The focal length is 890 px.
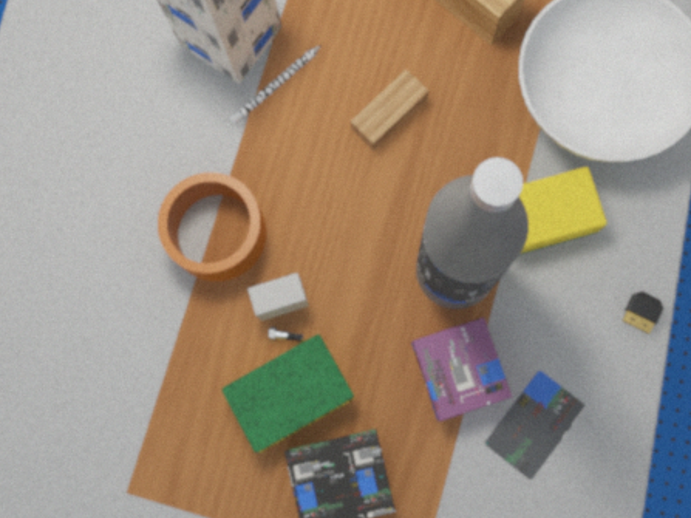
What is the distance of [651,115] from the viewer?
2.778 ft

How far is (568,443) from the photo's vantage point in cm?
80.3

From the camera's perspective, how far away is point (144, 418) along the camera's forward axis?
82.2cm

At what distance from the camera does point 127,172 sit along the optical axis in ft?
2.846

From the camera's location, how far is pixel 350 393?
0.786 metres

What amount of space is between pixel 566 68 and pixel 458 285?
0.959 ft

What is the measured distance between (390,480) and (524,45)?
416 millimetres

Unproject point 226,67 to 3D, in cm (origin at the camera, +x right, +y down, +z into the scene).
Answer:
(-11.3, -18.2, 85.1)

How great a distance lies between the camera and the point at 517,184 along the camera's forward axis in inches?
21.25

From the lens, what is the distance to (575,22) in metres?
0.854

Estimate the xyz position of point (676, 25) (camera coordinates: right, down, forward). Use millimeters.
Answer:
(309, -218, 828)

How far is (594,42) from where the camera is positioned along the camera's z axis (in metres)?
0.866

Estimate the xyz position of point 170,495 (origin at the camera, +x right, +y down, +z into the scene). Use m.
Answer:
(-0.159, 0.215, 0.806)

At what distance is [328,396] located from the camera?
786 mm
